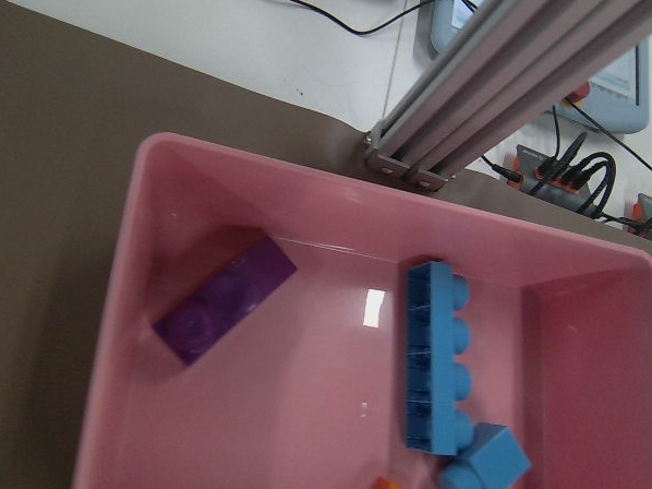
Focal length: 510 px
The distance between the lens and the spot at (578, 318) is 41 centimetres.
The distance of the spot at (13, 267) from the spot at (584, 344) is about 42 centimetres.
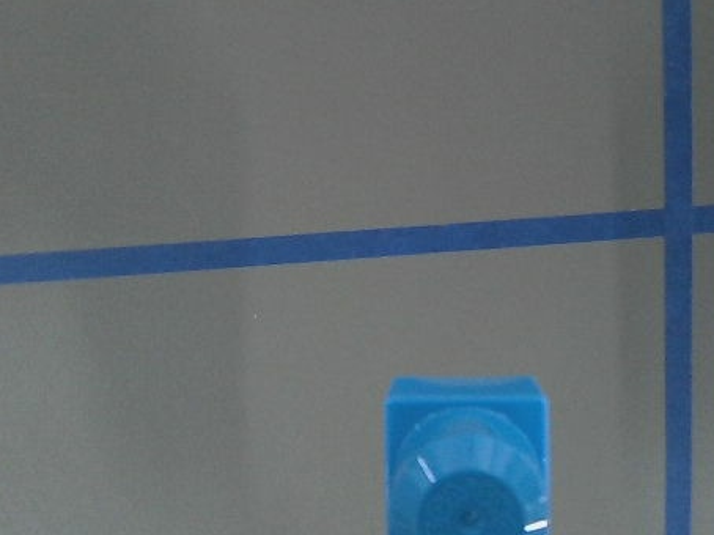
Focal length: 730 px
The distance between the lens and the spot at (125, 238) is 26 centimetres.
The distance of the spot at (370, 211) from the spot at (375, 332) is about 4 centimetres.
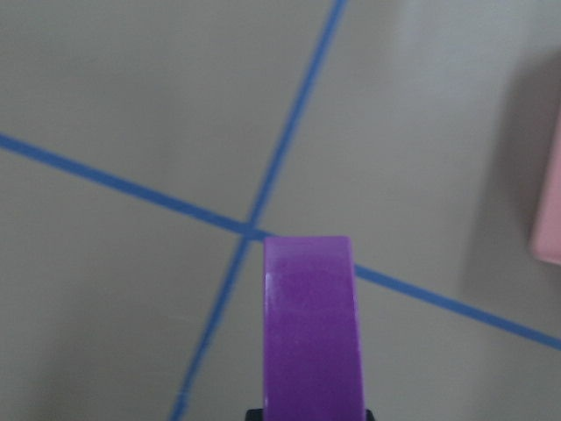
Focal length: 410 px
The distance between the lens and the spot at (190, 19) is 30 centimetres.
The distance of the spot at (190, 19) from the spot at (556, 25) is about 31 centimetres.
